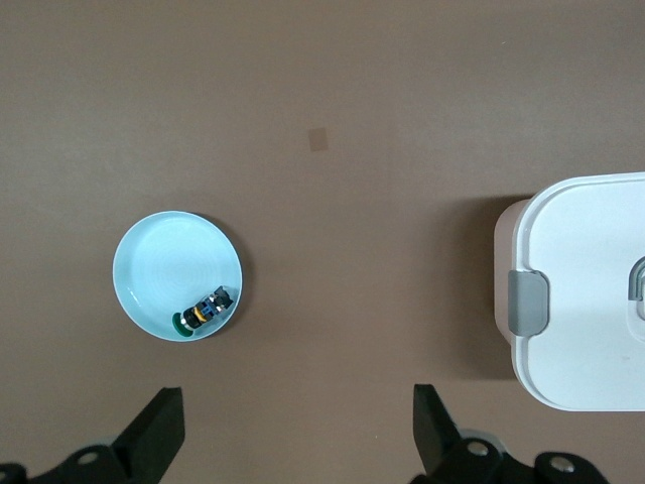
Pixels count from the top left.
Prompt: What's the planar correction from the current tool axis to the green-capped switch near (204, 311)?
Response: Left 15.3 cm; down 5.6 cm

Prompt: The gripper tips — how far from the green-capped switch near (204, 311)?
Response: About 39.1 cm

